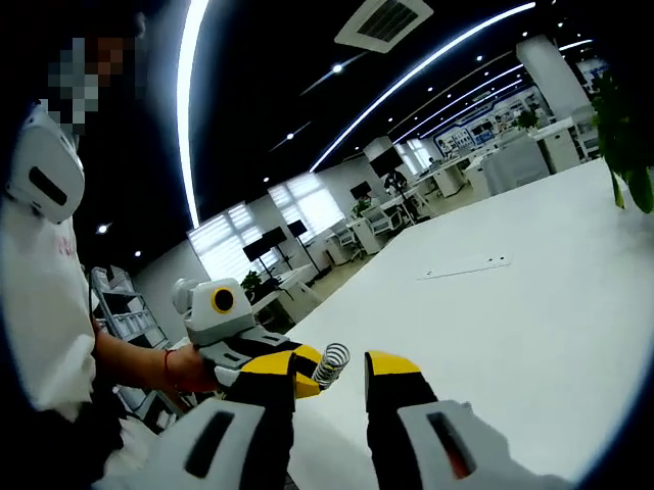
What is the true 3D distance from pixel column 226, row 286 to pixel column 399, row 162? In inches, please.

149

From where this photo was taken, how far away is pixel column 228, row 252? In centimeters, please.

444

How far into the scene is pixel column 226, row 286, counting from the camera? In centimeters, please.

21

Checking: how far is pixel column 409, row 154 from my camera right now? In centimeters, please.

557

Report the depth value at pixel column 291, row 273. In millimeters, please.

2722

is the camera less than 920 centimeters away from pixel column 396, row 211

Yes

